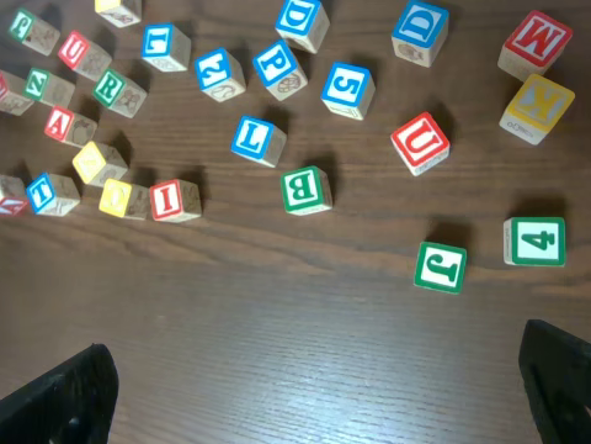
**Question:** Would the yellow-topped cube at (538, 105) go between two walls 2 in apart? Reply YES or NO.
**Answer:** YES

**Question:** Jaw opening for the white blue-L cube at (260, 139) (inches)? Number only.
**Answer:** 1.5

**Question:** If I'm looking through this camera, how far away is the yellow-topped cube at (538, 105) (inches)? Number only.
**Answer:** 10.0

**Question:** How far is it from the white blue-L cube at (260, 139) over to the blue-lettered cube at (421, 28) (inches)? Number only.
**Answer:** 5.6

